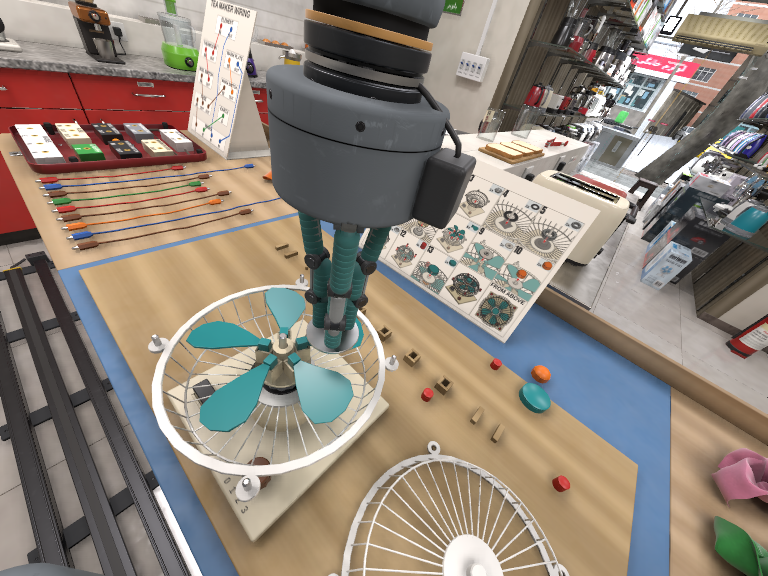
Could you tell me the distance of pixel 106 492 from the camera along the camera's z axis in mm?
918

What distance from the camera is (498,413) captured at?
45.4 centimetres

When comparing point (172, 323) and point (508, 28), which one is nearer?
point (172, 323)

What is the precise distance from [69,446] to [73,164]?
3.046ft

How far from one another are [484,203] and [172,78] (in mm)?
2017

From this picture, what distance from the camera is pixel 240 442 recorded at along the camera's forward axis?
33.9cm

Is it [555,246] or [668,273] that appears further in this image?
[668,273]

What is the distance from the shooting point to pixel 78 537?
0.827 metres

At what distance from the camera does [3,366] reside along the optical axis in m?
1.090

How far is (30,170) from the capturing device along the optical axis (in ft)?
2.284

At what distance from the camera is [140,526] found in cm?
87.7

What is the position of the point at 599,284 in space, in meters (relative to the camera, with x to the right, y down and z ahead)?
(0.608, -0.010, 0.801)

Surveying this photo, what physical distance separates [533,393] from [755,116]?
6.598 metres

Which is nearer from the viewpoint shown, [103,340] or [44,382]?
[103,340]

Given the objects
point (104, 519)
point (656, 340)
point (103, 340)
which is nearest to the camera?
point (103, 340)

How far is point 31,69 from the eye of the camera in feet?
4.158

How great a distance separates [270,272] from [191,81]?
1.857 m

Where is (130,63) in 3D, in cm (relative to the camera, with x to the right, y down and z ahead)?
(-141.4, -125.2, 158.3)

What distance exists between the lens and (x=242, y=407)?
0.255m

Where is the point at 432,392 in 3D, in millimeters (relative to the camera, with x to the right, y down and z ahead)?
(75, 162, 439)

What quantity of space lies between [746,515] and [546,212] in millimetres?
552

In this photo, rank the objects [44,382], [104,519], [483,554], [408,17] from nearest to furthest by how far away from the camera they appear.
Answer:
1. [408,17]
2. [483,554]
3. [104,519]
4. [44,382]

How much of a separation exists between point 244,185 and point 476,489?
935 mm
